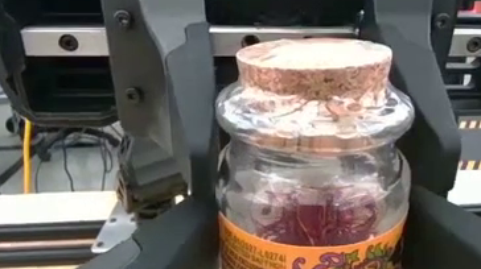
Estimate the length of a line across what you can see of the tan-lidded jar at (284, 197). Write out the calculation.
True size ~ 3.7 cm
Endpoints: (218, 197), (407, 197)
Apparent size = 407 - 218 = 189 px
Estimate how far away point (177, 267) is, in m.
0.067
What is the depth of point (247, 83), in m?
0.078
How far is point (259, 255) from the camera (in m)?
0.080
